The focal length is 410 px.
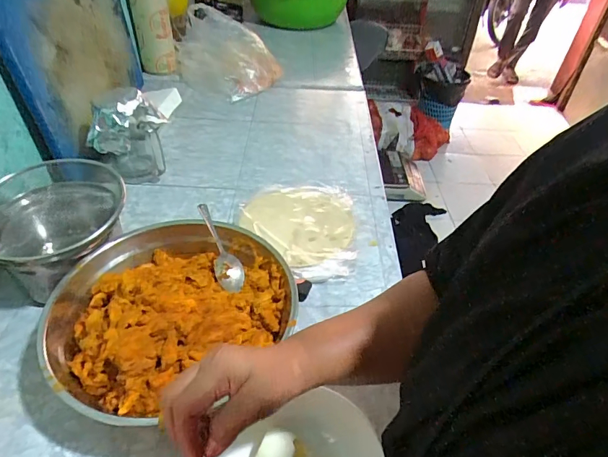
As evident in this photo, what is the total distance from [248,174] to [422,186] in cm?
141.5

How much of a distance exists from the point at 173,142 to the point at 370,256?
521 mm

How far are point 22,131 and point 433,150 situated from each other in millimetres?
1994

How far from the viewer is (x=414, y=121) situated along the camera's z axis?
2.26 m

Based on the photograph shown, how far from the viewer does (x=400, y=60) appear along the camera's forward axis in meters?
2.14

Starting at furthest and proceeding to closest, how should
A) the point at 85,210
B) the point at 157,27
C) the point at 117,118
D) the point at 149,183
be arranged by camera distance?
the point at 157,27 → the point at 149,183 → the point at 117,118 → the point at 85,210

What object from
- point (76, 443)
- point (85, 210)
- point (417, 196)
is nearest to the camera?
point (76, 443)

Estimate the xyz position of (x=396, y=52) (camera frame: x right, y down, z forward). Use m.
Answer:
(0.468, -0.894, 2.100)

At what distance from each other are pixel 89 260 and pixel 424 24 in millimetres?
2074

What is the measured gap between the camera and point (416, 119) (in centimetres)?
228.4

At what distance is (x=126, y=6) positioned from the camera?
3.357ft

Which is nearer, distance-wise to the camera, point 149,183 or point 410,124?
point 149,183

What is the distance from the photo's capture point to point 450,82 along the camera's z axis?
235.9cm

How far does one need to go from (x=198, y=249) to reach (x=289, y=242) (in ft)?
0.47

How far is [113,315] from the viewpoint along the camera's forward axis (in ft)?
1.52

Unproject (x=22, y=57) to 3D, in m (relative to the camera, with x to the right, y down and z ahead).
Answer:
(-0.435, -0.264, 0.638)

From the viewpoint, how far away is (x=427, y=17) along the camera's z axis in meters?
2.03

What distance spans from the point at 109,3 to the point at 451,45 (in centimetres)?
196.3

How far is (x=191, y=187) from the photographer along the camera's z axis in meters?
0.80

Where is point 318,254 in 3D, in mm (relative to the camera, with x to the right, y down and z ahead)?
(22, 40, 651)

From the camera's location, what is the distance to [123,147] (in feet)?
2.42

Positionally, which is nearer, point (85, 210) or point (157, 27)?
point (85, 210)

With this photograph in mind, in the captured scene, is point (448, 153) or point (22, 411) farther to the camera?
point (448, 153)
